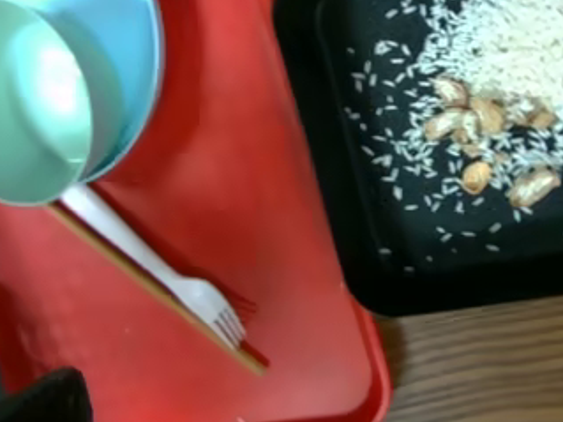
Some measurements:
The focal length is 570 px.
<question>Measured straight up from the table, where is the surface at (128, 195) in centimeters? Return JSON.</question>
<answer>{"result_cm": 0.0}</answer>
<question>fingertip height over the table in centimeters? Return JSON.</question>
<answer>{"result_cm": 22.9}</answer>
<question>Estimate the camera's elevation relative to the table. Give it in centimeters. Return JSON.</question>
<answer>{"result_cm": 31.0}</answer>
